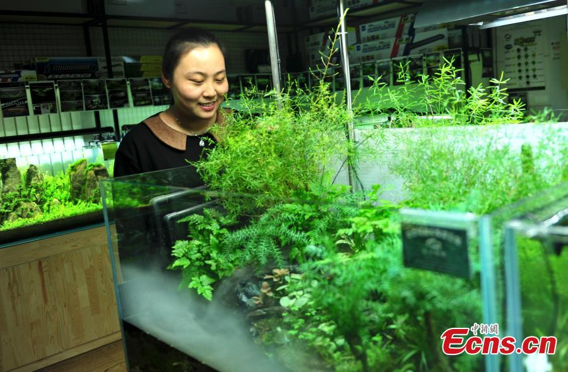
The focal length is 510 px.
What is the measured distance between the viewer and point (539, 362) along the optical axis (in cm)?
71

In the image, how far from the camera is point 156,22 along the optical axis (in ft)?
14.0

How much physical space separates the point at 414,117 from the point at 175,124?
36.7 inches

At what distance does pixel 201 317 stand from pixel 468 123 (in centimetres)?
89

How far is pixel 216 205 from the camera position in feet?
3.89

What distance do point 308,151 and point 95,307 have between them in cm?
201

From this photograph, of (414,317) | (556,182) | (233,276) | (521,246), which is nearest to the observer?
(521,246)

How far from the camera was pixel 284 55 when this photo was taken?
5438 millimetres

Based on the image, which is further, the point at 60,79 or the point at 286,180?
the point at 60,79

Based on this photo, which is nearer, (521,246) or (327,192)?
(521,246)

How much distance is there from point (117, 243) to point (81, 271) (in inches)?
60.4

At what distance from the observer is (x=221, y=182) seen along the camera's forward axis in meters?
1.45

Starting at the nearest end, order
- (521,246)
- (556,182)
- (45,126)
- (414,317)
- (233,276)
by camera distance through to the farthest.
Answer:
(521,246), (414,317), (556,182), (233,276), (45,126)

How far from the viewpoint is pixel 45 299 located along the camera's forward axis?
272 centimetres

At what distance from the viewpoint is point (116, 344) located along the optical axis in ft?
9.96

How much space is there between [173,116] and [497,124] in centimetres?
121

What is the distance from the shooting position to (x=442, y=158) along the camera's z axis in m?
1.16

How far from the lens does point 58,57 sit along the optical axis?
372cm

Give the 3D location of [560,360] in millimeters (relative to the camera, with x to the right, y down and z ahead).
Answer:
(386, 244, 710)

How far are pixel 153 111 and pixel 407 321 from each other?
12.1ft

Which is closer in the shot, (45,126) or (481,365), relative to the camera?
(481,365)

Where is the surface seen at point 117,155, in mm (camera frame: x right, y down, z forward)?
(-657, -119, 2000)

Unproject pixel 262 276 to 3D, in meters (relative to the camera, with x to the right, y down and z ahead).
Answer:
(-0.05, 0.19, 1.09)
